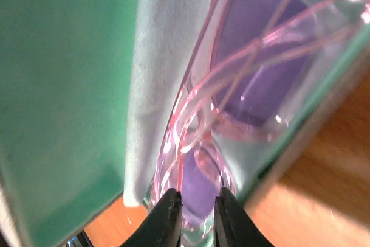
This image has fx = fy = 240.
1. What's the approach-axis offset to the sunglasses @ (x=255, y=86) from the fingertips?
0.010 m
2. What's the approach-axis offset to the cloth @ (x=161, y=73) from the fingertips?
0.031 m
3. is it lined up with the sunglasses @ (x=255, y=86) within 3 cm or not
no
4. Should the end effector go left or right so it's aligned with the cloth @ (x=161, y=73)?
left
